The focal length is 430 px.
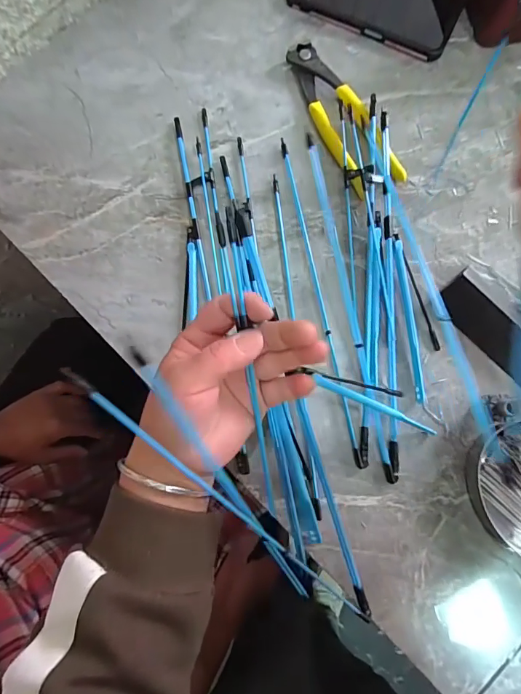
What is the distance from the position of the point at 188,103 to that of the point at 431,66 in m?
0.244

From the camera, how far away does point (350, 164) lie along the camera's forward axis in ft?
1.283

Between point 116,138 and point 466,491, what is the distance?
45.3cm

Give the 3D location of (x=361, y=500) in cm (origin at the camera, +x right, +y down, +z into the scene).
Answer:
(8.5, 13.0, 36.0)

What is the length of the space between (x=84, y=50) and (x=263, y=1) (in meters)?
0.188

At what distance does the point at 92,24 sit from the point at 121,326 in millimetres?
315

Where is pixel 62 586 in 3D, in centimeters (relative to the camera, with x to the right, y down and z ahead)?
(-11.5, 13.9, 24.7)

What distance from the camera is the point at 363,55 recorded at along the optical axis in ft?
1.377

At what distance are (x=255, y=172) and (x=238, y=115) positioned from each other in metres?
0.063

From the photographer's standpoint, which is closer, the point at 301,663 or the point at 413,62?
the point at 413,62

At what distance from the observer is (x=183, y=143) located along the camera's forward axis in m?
0.407

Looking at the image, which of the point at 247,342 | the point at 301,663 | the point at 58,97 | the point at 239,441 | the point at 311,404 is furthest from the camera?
the point at 301,663

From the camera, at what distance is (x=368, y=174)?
378mm

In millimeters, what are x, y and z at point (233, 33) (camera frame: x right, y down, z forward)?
(-27, -315, 428)

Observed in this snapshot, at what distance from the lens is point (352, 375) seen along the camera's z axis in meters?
0.372

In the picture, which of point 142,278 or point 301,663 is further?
point 301,663

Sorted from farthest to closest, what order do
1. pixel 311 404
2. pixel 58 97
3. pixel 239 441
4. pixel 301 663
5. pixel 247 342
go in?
pixel 301 663 → pixel 58 97 → pixel 311 404 → pixel 239 441 → pixel 247 342

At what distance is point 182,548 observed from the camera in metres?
0.254

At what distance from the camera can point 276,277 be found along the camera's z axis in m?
0.388

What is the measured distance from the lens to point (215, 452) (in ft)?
0.866

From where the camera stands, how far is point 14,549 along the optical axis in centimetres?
46.2

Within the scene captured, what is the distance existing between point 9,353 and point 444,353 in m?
0.762

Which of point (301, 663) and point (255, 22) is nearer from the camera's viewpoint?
point (255, 22)
